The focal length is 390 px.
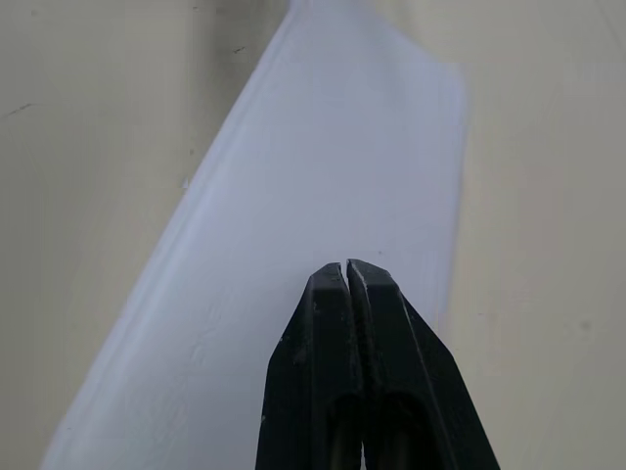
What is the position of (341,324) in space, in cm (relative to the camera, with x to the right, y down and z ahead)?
(0.6, 1.5, 6.8)

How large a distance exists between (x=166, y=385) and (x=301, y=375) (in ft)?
0.12

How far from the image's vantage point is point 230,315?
0.09 meters

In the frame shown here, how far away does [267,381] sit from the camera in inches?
2.47

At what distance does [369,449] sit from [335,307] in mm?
24

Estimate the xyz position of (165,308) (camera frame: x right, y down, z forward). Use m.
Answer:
(-0.034, 0.017, 0.090)

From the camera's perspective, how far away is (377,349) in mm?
63

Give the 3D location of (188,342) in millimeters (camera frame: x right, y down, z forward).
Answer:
(-28, 24, 88)

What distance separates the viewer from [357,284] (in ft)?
0.26

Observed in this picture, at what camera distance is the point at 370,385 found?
0.06 meters

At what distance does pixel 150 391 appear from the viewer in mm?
82

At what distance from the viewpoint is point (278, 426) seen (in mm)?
56

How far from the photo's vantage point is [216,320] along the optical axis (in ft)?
0.30

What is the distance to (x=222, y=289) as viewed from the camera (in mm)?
95
